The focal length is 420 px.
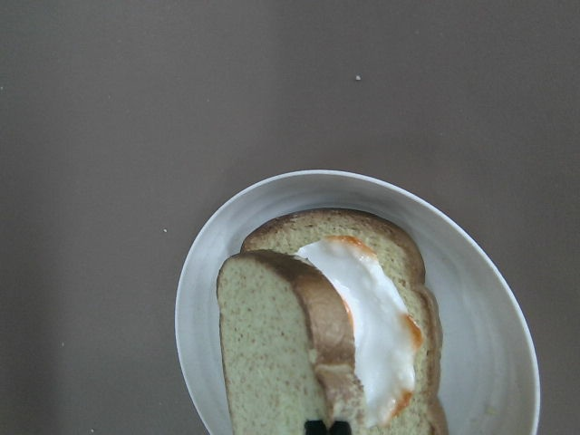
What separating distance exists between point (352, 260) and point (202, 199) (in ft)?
0.394

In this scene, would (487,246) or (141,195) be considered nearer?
(487,246)

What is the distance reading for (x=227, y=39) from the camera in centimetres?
25.3

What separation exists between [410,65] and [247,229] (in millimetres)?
125

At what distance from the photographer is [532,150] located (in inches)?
7.33

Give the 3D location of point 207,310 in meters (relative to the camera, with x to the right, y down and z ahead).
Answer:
(-0.054, 0.061, 0.270)

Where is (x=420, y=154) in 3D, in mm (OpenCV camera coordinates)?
(65, -31, 209)

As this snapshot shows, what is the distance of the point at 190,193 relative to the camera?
283mm

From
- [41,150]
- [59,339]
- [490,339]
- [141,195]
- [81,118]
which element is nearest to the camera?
[490,339]

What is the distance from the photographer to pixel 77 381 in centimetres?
37.4

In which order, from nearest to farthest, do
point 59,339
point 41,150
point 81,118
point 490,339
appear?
point 490,339 → point 81,118 → point 41,150 → point 59,339

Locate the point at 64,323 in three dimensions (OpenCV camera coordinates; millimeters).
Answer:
(-201, 95, 371)

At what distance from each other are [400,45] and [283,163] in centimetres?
8.8

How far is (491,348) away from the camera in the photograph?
0.201 meters

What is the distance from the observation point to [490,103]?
191 mm

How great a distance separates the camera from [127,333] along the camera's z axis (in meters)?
0.333

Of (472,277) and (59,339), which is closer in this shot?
(472,277)

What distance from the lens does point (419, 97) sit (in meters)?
0.206

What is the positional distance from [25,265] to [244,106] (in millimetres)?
281

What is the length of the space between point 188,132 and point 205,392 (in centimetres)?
17.0

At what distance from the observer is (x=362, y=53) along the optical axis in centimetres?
21.6

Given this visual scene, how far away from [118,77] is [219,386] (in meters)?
0.226

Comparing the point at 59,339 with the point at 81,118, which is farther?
the point at 59,339
